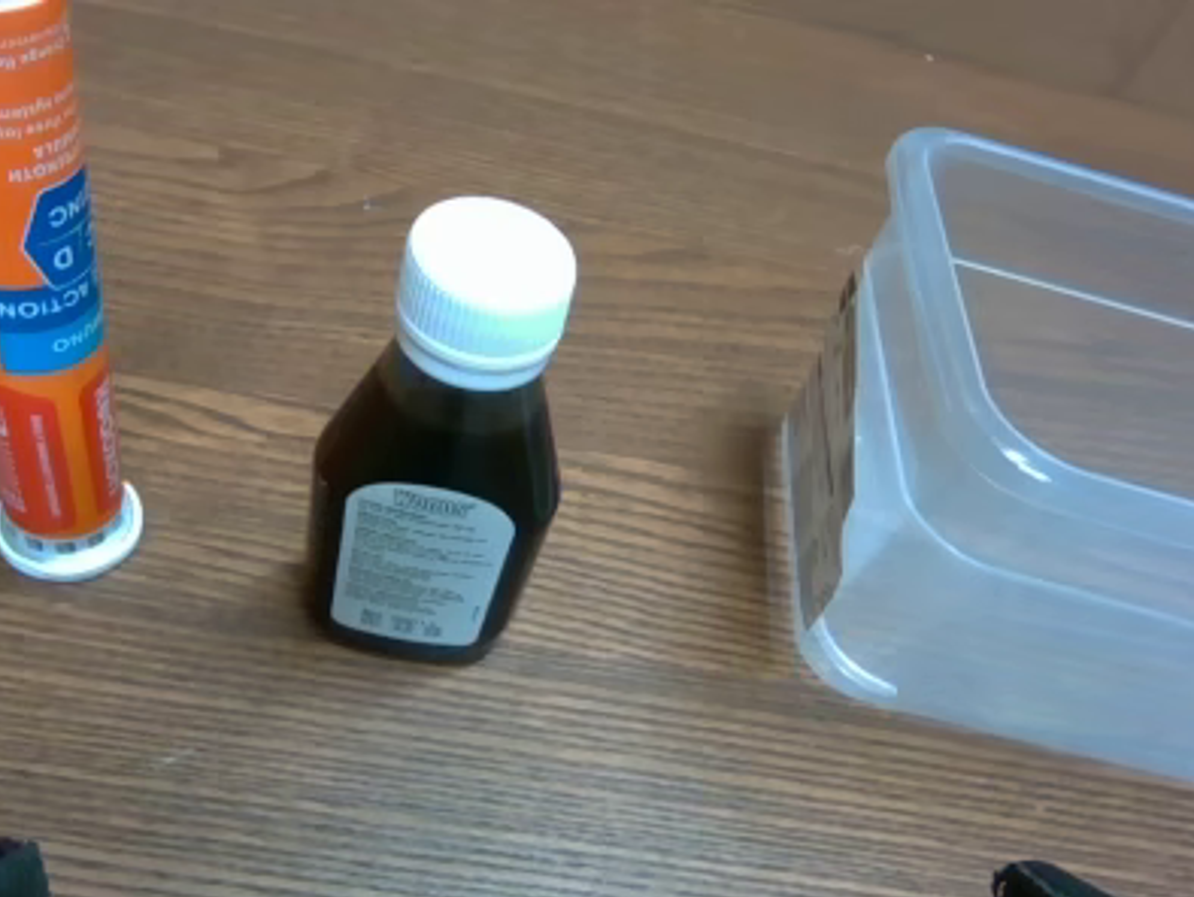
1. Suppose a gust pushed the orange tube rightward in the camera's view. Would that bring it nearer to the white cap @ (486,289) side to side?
yes
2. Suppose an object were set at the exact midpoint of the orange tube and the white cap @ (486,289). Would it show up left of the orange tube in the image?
no
